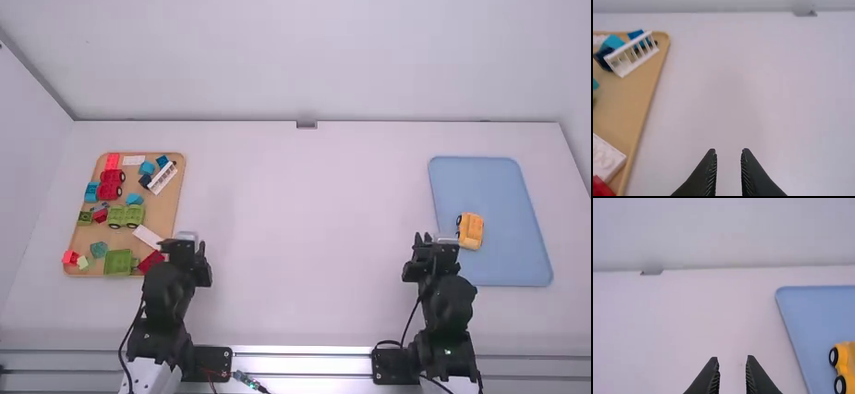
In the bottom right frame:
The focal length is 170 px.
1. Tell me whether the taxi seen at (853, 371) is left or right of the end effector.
Right
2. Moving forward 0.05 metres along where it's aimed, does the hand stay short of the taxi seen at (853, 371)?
Yes
